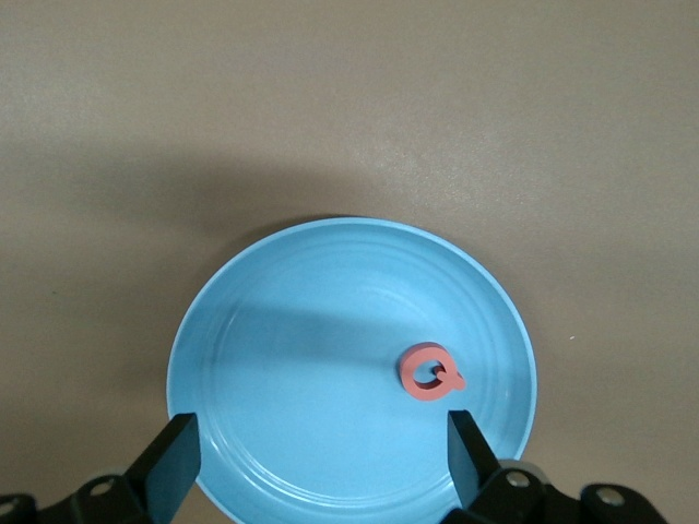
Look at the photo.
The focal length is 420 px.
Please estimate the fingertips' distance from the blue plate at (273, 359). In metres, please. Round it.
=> Around 0.08m.
